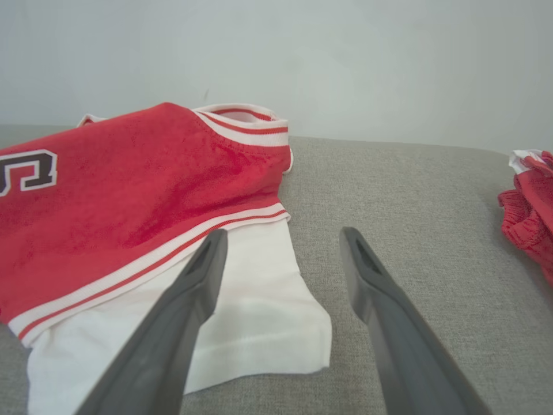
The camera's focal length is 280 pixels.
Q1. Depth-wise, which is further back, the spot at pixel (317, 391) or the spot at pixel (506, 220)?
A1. spot at pixel (506, 220)

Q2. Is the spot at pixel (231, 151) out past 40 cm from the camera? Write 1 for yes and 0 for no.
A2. 0

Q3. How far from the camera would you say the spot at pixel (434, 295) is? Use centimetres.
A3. 16.9

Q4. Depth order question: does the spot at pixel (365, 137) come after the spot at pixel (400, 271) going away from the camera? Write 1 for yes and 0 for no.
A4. 1

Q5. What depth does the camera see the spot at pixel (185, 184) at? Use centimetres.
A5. 19.1

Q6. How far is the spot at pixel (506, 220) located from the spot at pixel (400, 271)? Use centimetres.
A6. 10.4

